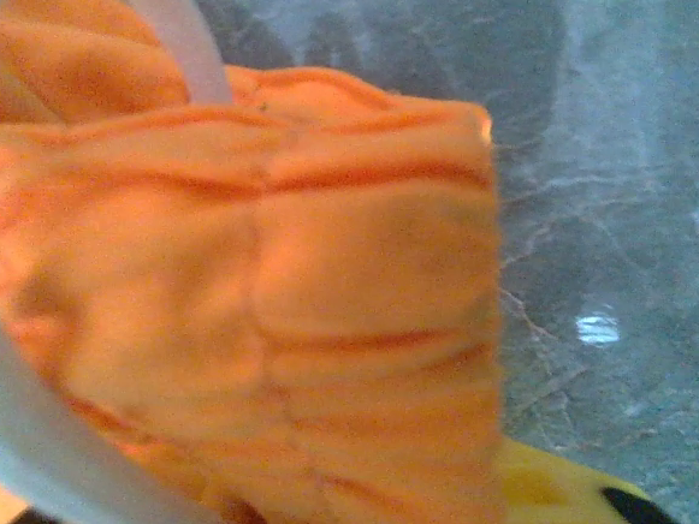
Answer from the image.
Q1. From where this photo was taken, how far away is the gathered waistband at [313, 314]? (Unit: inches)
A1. I'd estimate 2.4 inches.

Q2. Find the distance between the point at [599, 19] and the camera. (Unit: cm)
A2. 6.4 centimeters, roughly.

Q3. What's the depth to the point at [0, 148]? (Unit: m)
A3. Close to 0.066 meters.

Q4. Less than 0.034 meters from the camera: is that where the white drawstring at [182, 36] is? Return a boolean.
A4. false

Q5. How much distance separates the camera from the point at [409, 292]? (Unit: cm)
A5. 6.2 centimeters, roughly.

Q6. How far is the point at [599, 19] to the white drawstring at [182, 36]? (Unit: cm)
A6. Just about 6.2 centimeters.

